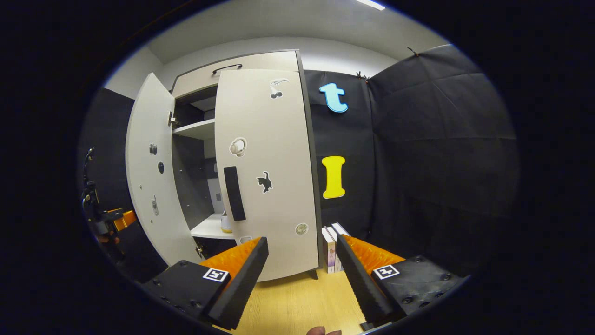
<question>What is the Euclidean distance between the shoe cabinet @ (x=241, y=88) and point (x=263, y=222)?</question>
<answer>approximately 43.1 cm</answer>
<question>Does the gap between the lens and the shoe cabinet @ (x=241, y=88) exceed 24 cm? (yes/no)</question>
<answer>yes</answer>
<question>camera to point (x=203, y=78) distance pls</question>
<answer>approximately 35.1 cm</answer>
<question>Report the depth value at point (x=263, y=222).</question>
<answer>approximately 39.0 cm</answer>
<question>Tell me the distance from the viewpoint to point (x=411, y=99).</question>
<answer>approximately 59.1 cm</answer>
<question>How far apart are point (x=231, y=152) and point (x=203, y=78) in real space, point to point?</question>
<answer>approximately 37.1 cm</answer>
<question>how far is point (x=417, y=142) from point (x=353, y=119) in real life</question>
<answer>approximately 49.9 cm</answer>
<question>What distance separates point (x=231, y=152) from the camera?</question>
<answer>approximately 34.3 cm</answer>
